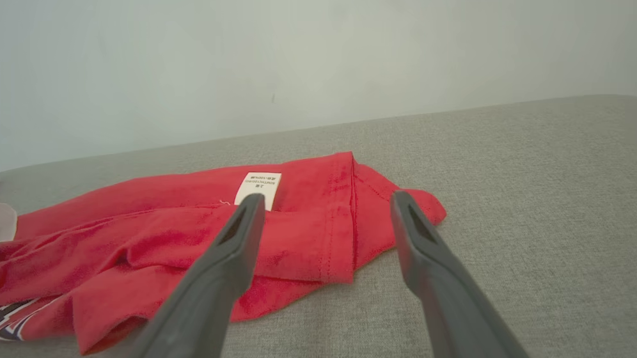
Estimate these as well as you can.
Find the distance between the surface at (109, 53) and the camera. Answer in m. 0.539m
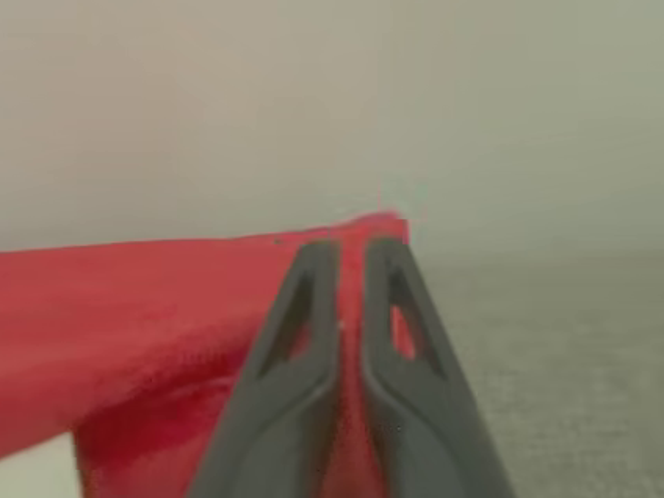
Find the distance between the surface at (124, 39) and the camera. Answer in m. 0.339m
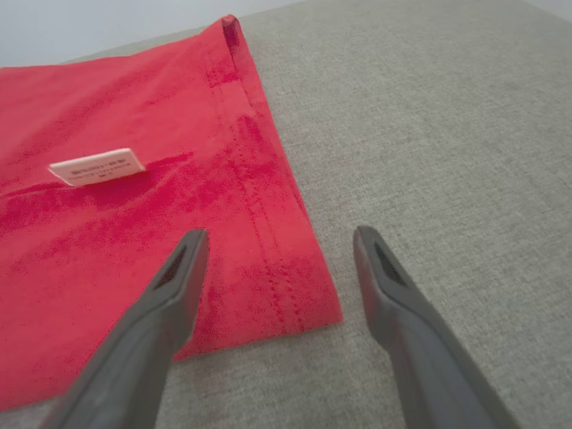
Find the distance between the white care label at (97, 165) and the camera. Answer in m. 0.140m
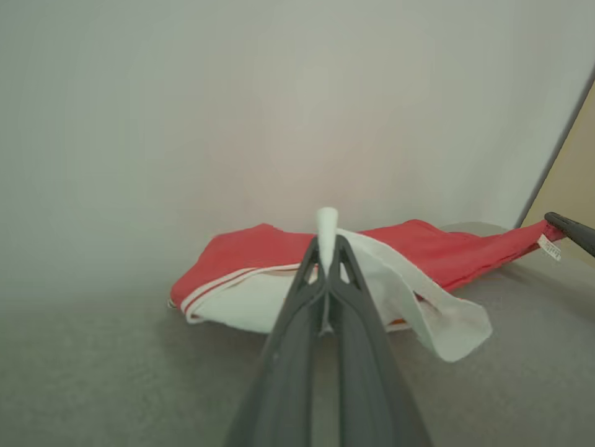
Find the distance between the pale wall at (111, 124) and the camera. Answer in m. 0.293m
